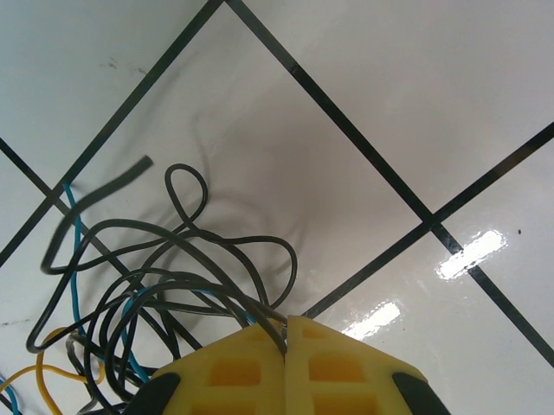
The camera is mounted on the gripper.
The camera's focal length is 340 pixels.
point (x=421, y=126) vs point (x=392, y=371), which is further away point (x=421, y=126)
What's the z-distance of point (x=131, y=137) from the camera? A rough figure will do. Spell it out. twelve centimetres
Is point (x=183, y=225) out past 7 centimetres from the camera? yes
